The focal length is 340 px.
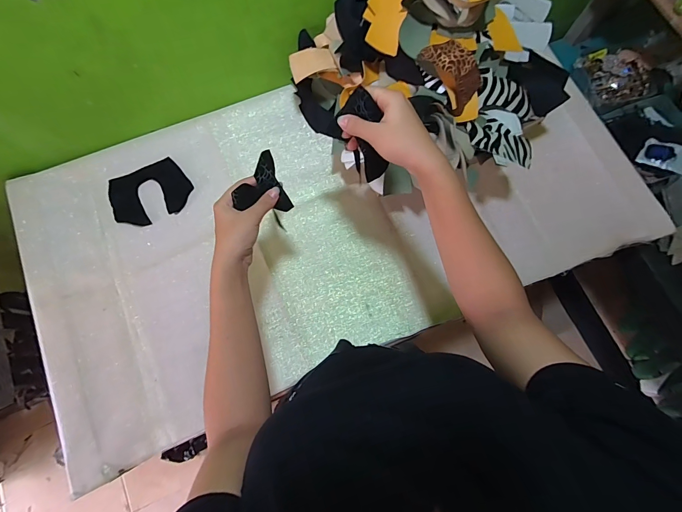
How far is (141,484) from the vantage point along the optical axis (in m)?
1.19

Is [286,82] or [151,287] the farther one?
[286,82]

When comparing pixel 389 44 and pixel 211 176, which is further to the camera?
pixel 211 176

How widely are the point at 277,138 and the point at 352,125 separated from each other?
0.39m

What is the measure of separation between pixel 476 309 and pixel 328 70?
1.617ft

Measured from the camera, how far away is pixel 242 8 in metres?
0.58

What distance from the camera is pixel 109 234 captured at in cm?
66.0

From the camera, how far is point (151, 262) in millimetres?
652

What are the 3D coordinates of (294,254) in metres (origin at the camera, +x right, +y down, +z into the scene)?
(-0.091, -0.002, 0.662)

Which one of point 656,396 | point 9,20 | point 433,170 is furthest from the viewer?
point 656,396

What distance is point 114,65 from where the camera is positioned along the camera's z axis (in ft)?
1.85

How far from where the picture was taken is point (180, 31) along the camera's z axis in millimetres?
558

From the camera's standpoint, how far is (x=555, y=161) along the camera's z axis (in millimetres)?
715

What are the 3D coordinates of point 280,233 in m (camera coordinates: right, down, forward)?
(-0.119, -0.043, 0.665)

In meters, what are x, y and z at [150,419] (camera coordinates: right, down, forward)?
(-0.333, 0.285, 0.581)

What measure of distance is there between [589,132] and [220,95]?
765mm

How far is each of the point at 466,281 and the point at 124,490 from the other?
57.91 inches

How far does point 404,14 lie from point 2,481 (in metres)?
1.91

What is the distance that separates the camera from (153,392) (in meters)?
0.59

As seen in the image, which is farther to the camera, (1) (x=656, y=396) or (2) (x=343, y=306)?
(1) (x=656, y=396)

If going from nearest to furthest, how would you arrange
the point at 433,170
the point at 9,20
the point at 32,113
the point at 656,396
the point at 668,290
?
the point at 433,170 → the point at 9,20 → the point at 32,113 → the point at 668,290 → the point at 656,396

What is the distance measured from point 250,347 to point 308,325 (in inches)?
9.07

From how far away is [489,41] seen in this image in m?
0.52
